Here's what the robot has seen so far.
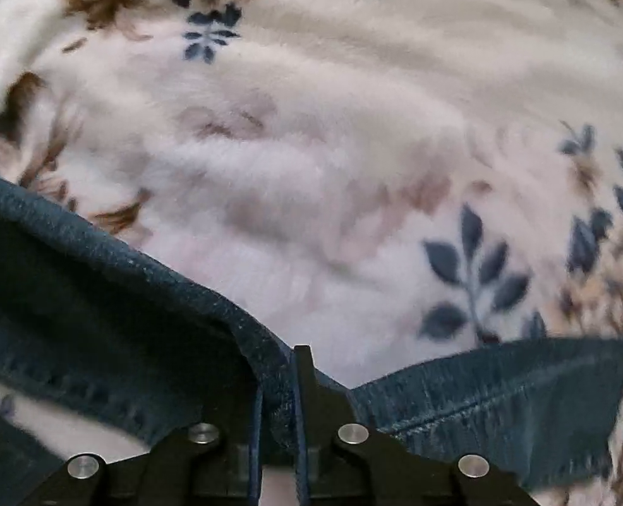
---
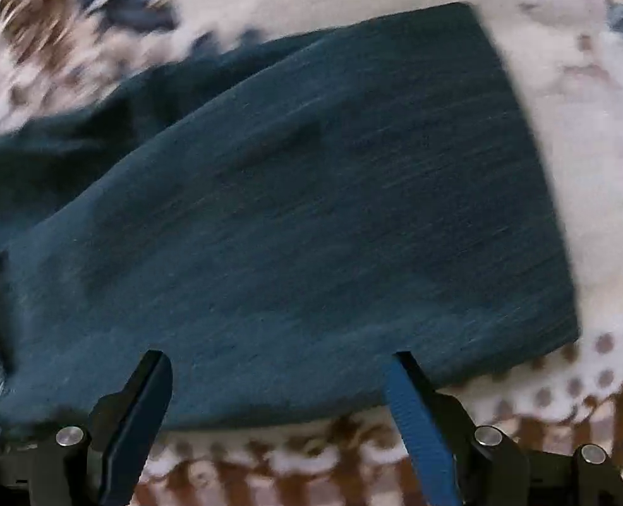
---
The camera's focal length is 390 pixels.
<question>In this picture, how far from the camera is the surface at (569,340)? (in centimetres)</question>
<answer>Roughly 13.5 cm from the viewpoint.</answer>
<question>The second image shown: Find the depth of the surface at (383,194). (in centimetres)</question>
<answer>Looks like 14.2 cm.</answer>
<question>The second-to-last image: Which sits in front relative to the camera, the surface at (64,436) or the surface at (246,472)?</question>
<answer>It's the surface at (246,472).</answer>
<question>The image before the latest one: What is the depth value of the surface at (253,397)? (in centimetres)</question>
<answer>8.5 cm from the camera.</answer>
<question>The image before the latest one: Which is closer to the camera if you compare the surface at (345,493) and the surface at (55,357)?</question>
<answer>Looks like the surface at (345,493).</answer>
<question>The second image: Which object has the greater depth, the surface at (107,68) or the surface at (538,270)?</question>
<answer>Looks like the surface at (107,68).</answer>
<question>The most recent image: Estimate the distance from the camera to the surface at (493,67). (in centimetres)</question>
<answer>13.8 cm from the camera.</answer>
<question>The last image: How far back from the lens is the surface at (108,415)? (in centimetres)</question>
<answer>Roughly 7.7 cm from the viewpoint.</answer>
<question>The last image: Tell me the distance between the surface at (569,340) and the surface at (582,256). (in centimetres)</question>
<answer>approx 3.6 cm</answer>
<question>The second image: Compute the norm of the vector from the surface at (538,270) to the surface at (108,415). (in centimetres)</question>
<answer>About 15.4 cm apart.</answer>
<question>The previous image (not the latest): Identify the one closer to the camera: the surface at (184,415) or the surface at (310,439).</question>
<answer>the surface at (310,439)</answer>
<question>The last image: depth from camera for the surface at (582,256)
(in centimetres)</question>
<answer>Depth: 13.9 cm.</answer>
